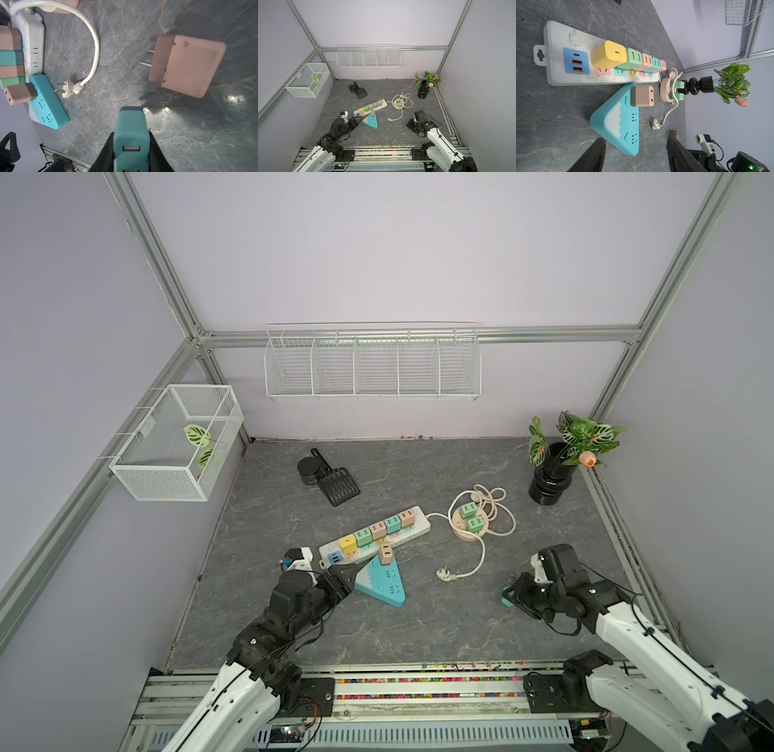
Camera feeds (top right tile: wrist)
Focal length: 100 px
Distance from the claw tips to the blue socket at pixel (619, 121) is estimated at 3 in.
